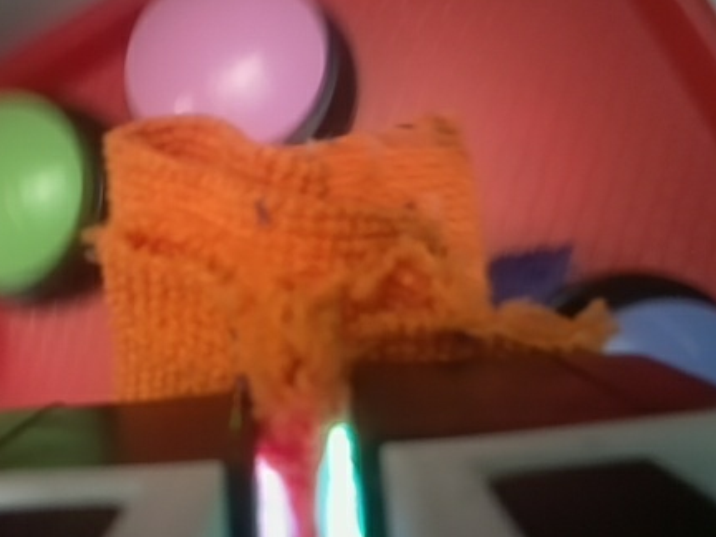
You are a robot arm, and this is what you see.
<question>Checking: how far is pixel column 507, row 85 from my camera right now (cm)?</question>
<answer>20.1 centimeters</answer>
<question>What's the distance to pixel column 516, row 199 from the camera position (cm)?</question>
<answer>20.0 centimeters</answer>
<question>I'd like the distance from the camera to pixel column 648, row 275. Answer in cm.</question>
<answer>18.7 centimeters</answer>
<question>Tell me how far into the scene pixel column 638, row 295 sits, measured from the camera. Answer in cm.</question>
<answer>17.6 centimeters</answer>
